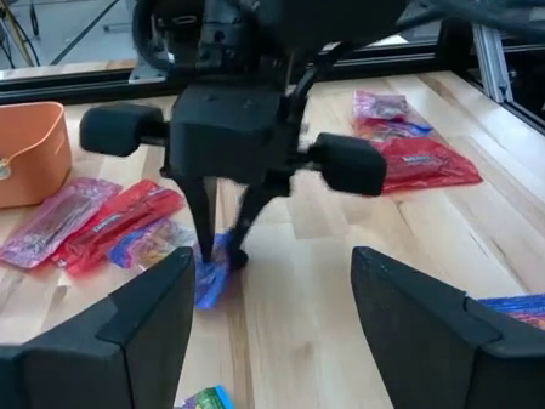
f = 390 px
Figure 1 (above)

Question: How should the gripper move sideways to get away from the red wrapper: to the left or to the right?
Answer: right

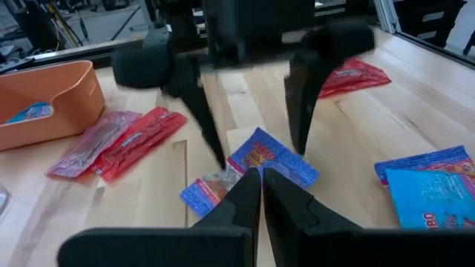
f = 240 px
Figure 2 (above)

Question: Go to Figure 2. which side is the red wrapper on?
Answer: left

